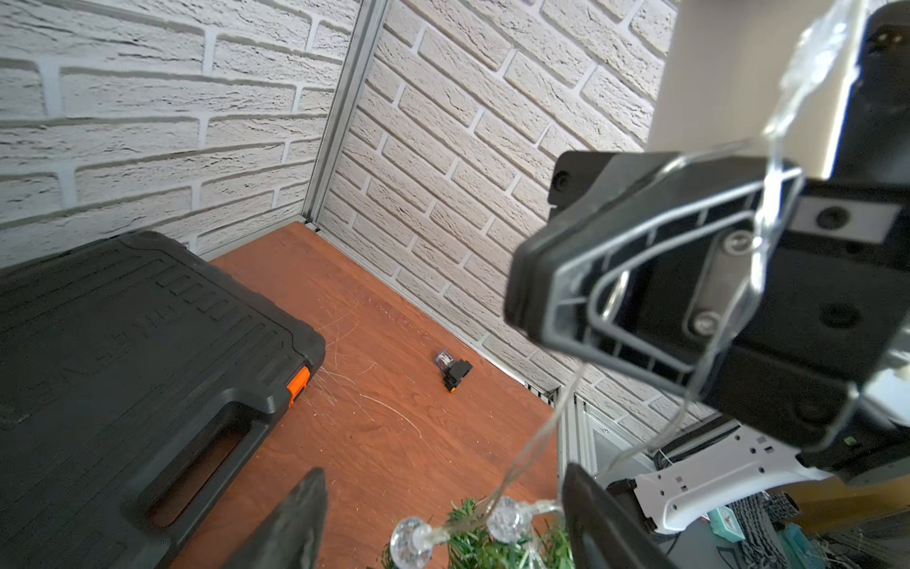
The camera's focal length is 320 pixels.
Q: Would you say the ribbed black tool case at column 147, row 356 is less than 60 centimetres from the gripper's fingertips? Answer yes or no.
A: Yes.
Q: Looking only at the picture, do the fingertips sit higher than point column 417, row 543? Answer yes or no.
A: Yes.
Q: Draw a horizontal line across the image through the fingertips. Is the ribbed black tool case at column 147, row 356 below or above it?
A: Above.
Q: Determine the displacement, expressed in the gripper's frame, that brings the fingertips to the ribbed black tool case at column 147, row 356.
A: Left: 29.8 centimetres, down: 10.7 centimetres, forward: 19.4 centimetres.
